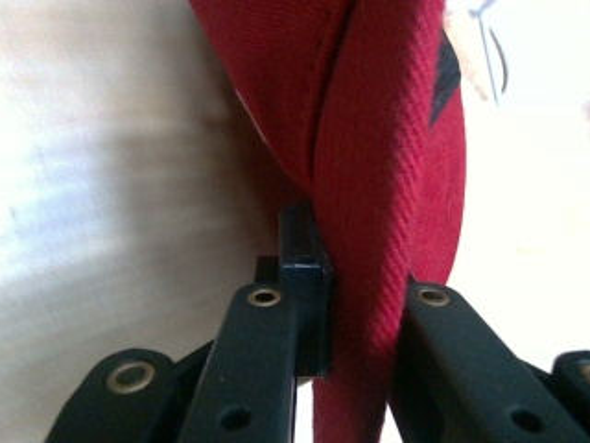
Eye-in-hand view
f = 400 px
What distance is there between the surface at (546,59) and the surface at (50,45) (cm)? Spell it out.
Forty-three centimetres.

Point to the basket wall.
Not in view.

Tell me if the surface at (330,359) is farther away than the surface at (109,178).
Nope.

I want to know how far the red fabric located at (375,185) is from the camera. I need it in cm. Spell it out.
Seven centimetres.

